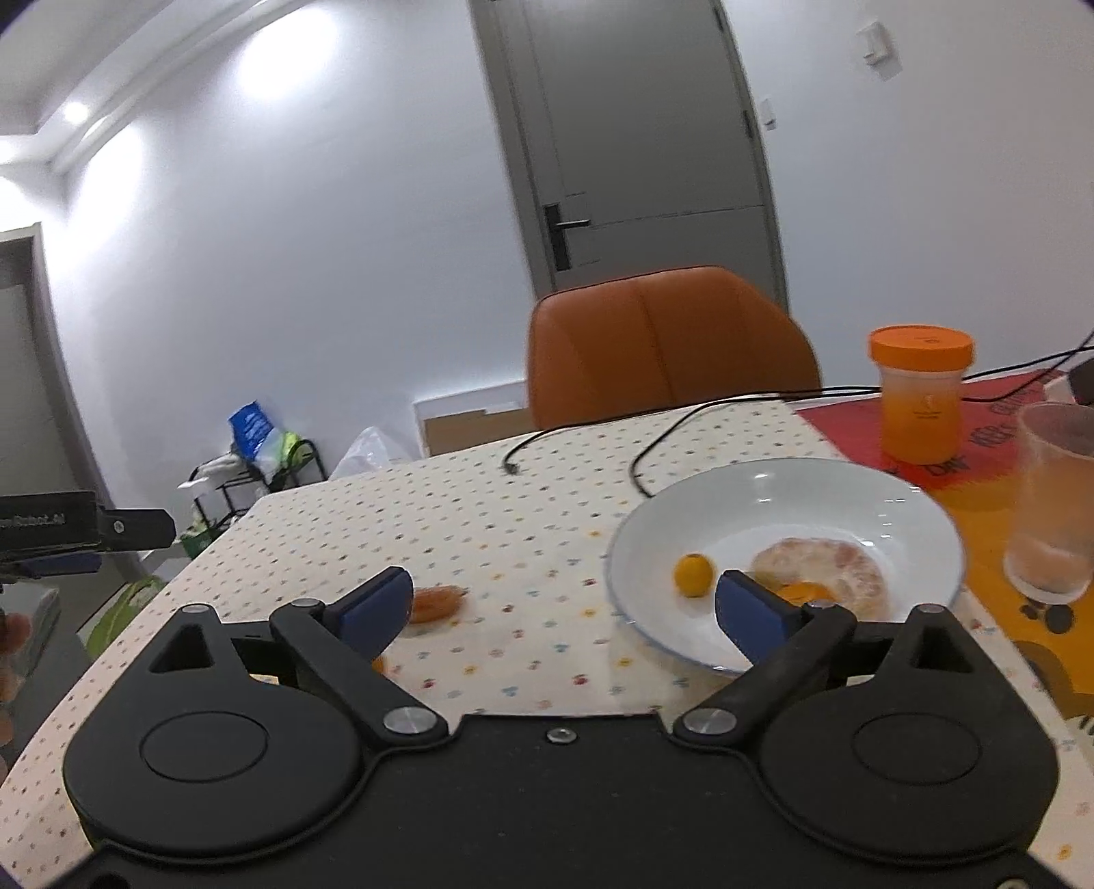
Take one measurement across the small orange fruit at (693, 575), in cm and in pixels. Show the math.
Real size ≈ 2.7 cm
Edge pixels: (693, 553), (693, 598)
Size in pixels = 598 − 553 = 45 px
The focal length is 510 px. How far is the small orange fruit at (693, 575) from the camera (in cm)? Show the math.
Depth = focal length × real size ÷ size in pixels = 510 × 2.7 ÷ 45 = 30.6 cm
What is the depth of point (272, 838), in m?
0.033
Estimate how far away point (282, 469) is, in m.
1.802
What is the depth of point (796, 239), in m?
1.465
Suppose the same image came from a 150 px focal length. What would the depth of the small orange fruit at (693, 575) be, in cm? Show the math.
Depth = focal length × real size ÷ size in pixels = 150 × 2.7 ÷ 45 = 9.0 cm
